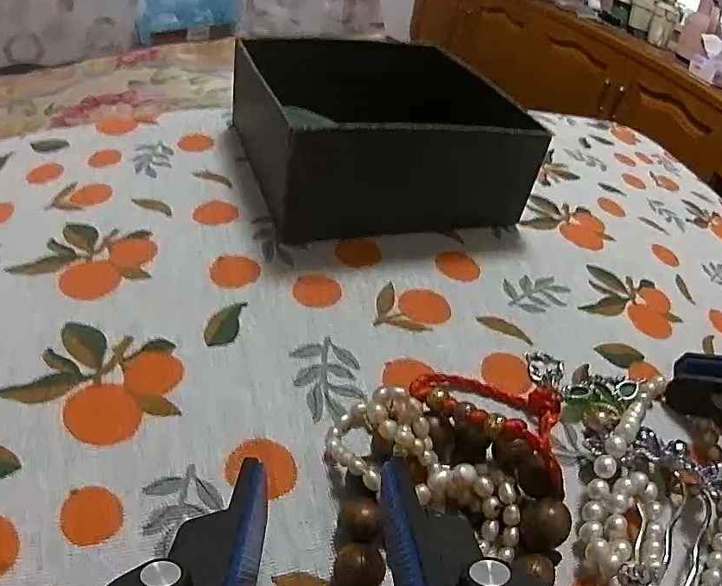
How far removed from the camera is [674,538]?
14.9cm

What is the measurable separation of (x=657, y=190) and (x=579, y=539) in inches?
12.18

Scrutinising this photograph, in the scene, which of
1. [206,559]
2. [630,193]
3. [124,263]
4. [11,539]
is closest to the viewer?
[206,559]

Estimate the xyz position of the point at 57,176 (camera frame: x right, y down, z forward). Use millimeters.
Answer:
(-161, -66, 248)

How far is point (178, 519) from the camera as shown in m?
0.132

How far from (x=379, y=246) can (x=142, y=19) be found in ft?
6.372

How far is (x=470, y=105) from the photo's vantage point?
29.2 cm

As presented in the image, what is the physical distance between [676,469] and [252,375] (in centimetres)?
15.6

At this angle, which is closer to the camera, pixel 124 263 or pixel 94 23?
pixel 124 263

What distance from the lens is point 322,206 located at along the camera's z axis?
22.1cm

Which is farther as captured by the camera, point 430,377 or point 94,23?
point 94,23

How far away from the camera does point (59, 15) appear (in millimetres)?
1533

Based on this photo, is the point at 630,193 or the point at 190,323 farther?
the point at 630,193

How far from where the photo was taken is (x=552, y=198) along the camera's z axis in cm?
30.6

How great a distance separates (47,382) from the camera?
15.6 centimetres

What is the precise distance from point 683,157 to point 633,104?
0.719ft

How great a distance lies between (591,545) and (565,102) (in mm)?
1663

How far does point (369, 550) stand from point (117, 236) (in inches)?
6.74

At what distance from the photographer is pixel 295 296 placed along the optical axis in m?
0.206

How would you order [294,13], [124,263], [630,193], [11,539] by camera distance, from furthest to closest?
[294,13]
[630,193]
[124,263]
[11,539]

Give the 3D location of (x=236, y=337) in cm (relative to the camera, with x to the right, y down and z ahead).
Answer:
(-4.5, 1.6, 18.6)

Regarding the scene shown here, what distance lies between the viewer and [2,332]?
0.168m

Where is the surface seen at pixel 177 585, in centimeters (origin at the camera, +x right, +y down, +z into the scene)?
(-2.7, 4.3, 6.7)
